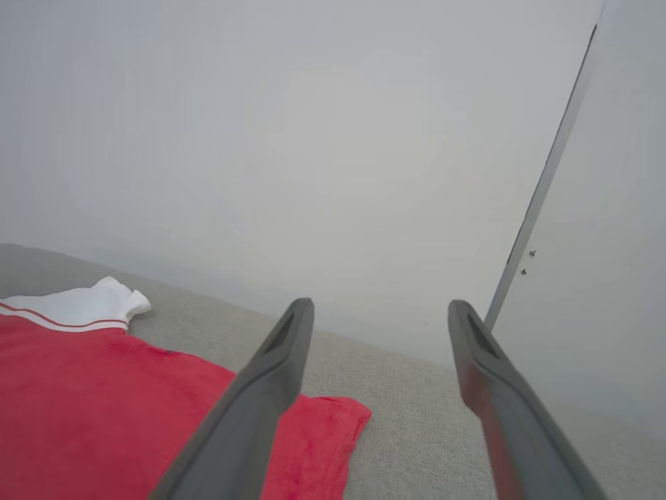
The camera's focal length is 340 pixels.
Question: Who's farther from the camera here, the spot at (146,32) or the spot at (217,303)?
Answer: spot at (146,32)

Question: The spot at (503,109) is it farther from camera than the spot at (146,264)?
Answer: No

Question: From the camera's point of view, is the spot at (388,89) or the spot at (572,389) farther away?
Answer: spot at (572,389)

Question: I'd like the distance from the camera to the spot at (504,55). I need it in mm.
Answer: 437

